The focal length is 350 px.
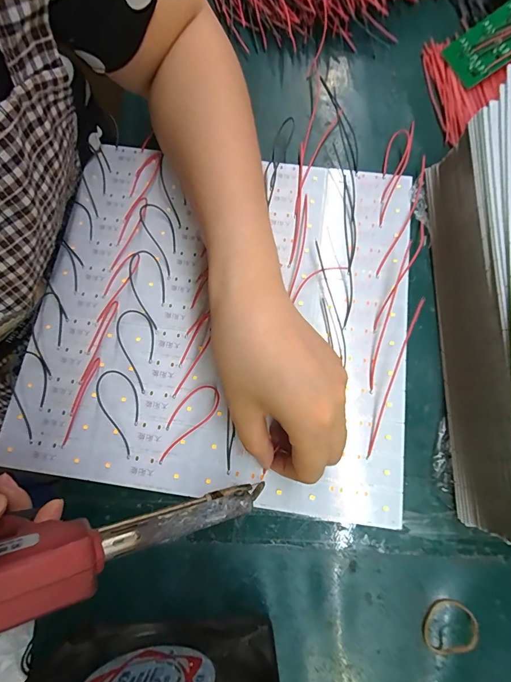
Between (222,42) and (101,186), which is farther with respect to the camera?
(101,186)

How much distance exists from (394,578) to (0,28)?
1.173ft

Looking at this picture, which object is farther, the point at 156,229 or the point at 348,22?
the point at 348,22

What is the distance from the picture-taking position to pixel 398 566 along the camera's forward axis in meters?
0.217

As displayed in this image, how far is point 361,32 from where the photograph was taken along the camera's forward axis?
13.69 inches

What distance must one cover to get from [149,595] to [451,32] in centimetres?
53.6

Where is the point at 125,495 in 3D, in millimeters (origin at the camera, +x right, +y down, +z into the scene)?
(-88, 105, 226)

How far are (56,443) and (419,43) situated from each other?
18.65 inches

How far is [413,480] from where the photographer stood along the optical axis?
0.232 meters

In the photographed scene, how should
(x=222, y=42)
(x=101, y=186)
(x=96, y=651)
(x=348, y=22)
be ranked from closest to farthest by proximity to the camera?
(x=96, y=651) < (x=222, y=42) < (x=101, y=186) < (x=348, y=22)

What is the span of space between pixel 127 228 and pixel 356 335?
0.204 meters

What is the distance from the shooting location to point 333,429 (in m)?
0.185

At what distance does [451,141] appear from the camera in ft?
1.054

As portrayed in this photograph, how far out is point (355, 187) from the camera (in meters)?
0.303

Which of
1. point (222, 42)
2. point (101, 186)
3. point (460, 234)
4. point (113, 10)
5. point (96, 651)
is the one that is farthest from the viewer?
point (101, 186)

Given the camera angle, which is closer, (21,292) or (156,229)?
(21,292)

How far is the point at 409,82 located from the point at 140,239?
28.8 cm

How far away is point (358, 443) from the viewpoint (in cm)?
24.0

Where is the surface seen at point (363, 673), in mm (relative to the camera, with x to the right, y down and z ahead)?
(65, 201, 199)

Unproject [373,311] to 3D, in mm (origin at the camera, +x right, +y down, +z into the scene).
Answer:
(90, -21, 272)

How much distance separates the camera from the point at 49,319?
26.5 cm

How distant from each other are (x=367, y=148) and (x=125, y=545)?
0.345 metres

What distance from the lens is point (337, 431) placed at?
0.620 ft
